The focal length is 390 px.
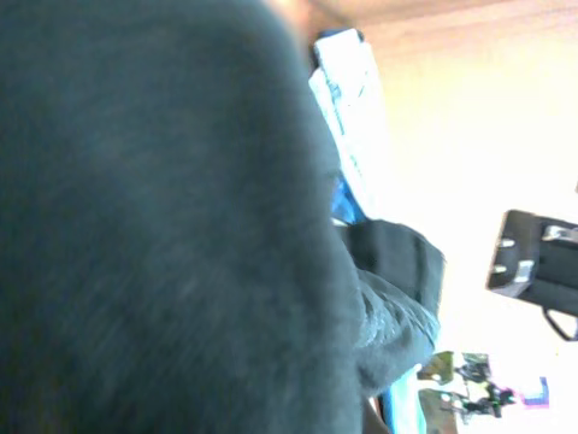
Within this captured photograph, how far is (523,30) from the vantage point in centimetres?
74.3

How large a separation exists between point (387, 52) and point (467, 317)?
2.136ft

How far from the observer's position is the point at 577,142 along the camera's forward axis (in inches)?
30.00

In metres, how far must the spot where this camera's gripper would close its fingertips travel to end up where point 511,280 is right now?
0.235

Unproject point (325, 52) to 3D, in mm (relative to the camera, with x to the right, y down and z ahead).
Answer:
(49, -219, 519)

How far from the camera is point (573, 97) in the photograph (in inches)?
29.30

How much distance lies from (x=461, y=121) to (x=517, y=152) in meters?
0.133

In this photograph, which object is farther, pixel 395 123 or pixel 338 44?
pixel 395 123

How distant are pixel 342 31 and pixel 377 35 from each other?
32.2cm

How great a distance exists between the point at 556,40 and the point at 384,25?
33.7cm

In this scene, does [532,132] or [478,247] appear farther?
[478,247]

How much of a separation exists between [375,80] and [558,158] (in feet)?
1.501

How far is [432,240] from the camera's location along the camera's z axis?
90.8 centimetres

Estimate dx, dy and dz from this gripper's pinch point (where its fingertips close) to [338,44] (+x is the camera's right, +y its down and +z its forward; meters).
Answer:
(0.066, -0.273, 0.442)

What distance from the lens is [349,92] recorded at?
0.549 m

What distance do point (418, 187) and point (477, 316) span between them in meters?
0.349

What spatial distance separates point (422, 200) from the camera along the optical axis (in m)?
0.894

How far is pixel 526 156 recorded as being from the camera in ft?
2.620

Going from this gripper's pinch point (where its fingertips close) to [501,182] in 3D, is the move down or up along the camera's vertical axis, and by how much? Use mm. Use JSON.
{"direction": "up", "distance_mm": 109}

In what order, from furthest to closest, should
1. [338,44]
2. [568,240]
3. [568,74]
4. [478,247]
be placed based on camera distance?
1. [478,247]
2. [568,74]
3. [338,44]
4. [568,240]

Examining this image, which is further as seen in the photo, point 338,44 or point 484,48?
point 484,48

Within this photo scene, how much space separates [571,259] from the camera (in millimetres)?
278

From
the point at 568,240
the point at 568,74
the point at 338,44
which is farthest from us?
the point at 568,74

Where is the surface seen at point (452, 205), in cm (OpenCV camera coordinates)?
(37.4, -2.6, 87.4)

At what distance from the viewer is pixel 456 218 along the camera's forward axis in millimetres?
877

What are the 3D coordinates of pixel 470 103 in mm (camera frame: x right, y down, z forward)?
(386, -242, 810)
